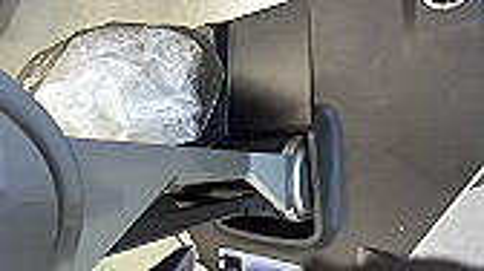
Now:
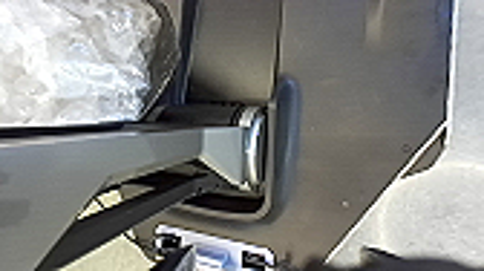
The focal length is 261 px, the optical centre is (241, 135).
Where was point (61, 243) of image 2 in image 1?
on the gripper
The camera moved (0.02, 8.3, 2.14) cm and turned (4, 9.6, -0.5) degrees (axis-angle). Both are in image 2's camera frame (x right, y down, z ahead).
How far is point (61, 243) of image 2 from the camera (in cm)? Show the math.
Match in image 1: it moves with the camera, so can't triangulate
Depth by eye ≈ 14.7 cm
